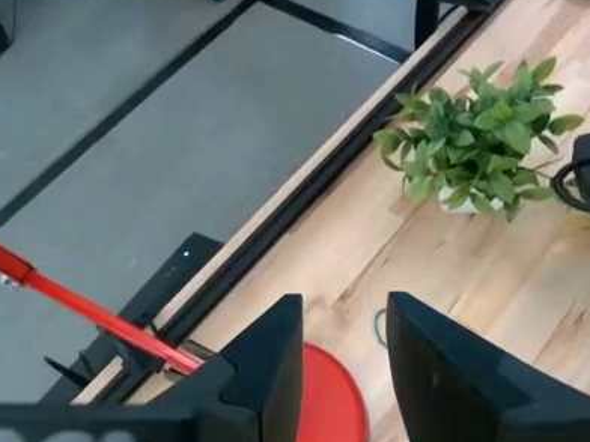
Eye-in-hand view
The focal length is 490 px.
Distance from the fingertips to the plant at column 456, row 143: 329 mm.
